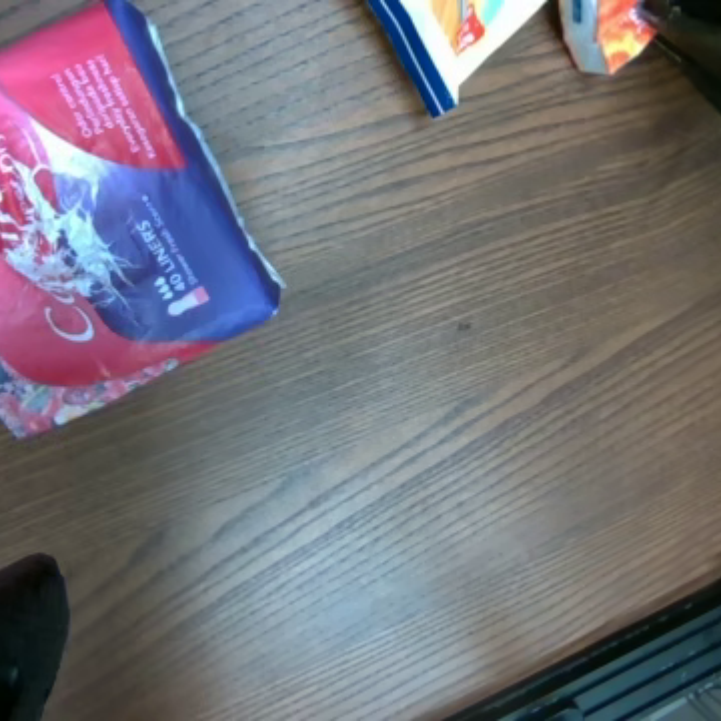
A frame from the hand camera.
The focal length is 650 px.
Operator: To center the packet at pixel (29, 189) on the gripper's axis, what sideways and vertical motion is required?
Robot: left by 5.1 in; up by 1.0 in
Operator: What's the approach distance from the fingertips to the packet at pixel (29, 189)?
Robot: 6.4 in
